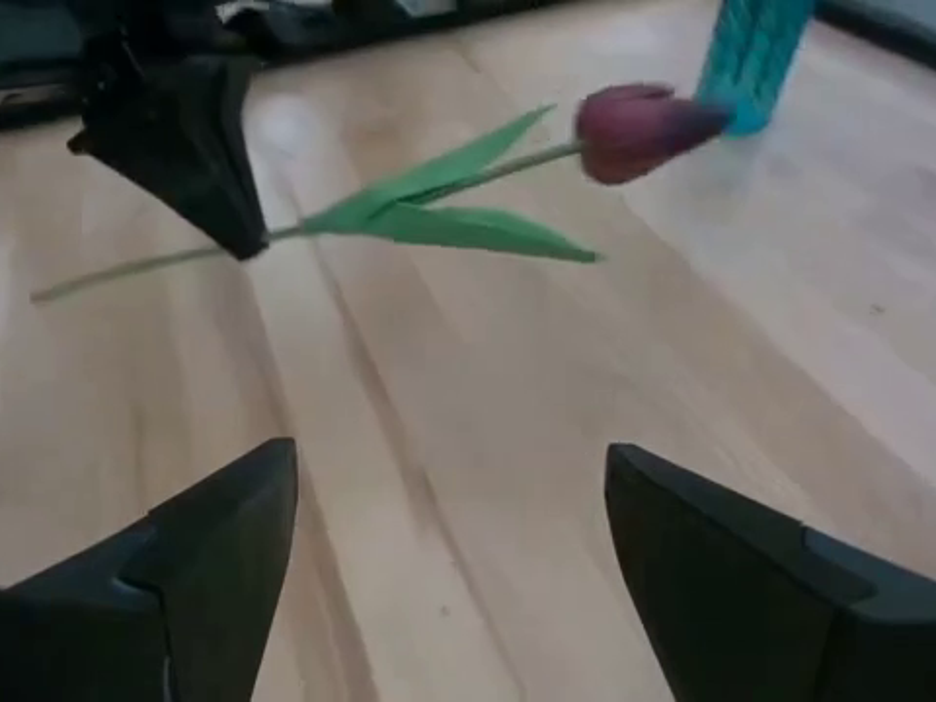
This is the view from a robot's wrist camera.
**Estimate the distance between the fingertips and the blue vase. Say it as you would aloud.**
Forty-three centimetres.

